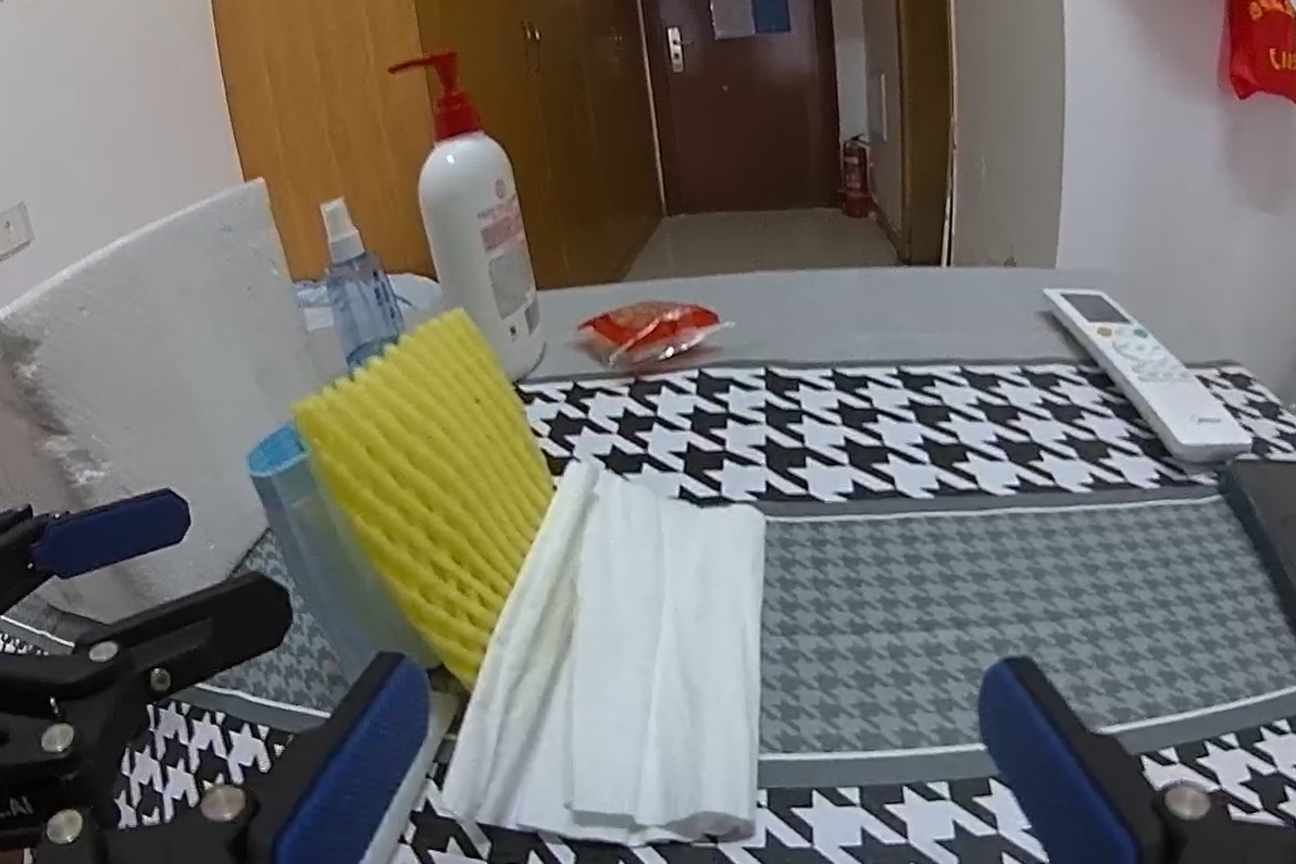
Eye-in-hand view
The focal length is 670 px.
Q: To pick up the folded white tissue at (636, 652), how wide is it across?
A: 7.5 centimeters.
Q: how far away is the white remote at (1143, 368) from the blue spray bottle at (358, 295)
A: 46.6 centimeters.
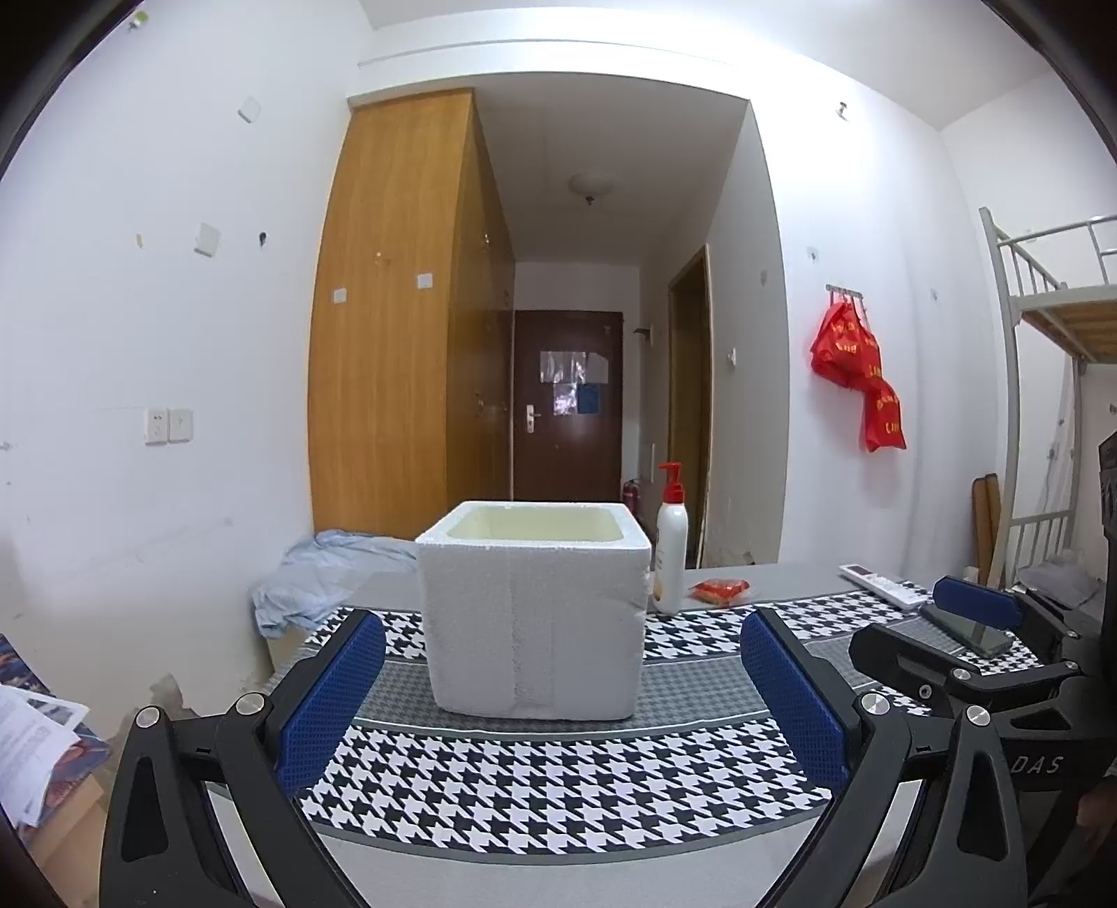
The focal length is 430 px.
Q: To pick up the white foam box at (536, 612), how wide is it across?
A: 17.5 centimeters.
Q: how far away is the white foam box at (536, 612) from the crumpled pale blue cloth at (329, 577)
A: 118.2 centimeters.
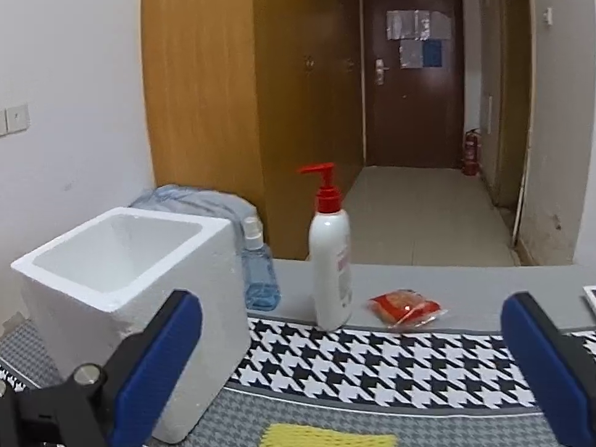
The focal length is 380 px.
Q: To pick up the red packet at (404, 307), how wide is it across?
A: 7.6 centimeters.
Q: how far away is the table at (474, 391) from the pump bottle at (330, 261)
A: 20.9 centimeters.
